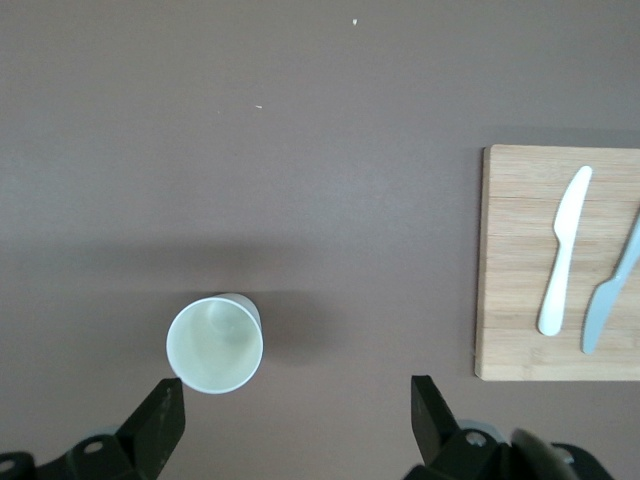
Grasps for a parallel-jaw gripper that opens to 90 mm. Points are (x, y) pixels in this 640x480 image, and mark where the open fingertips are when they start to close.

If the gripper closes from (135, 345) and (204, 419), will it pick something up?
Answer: No

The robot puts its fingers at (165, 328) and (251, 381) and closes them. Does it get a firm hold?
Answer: Yes

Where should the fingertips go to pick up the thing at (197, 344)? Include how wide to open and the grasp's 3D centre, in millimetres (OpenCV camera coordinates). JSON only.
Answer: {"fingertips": [[178, 305], [265, 364]], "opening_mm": 90, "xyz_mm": [-86, 80, 331]}

